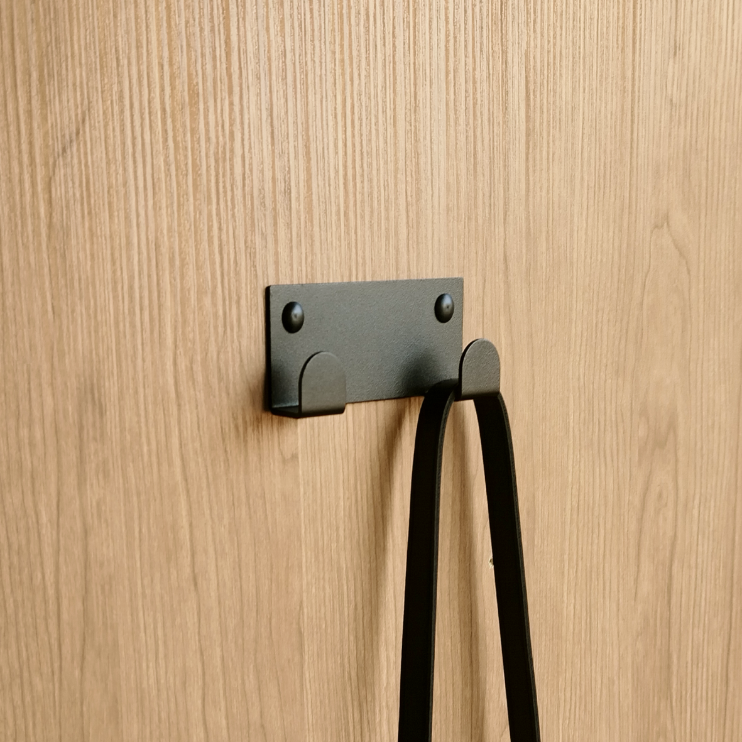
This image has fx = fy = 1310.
Judging by eye, the metal mounting plate is 599 mm from the camera.
Judging by eye, the surface at (274, 115) is 561 mm from the camera.
Judging by eye, the surface at (298, 50) is 564 mm from the camera.
Judging by eye, the surface at (14, 133) is 502 mm from the camera.
Judging by eye, the surface at (593, 511) is 696 mm from the camera.
The distance from the metal mounting plate at (364, 337) to the surface at (298, 50) is 131 mm.
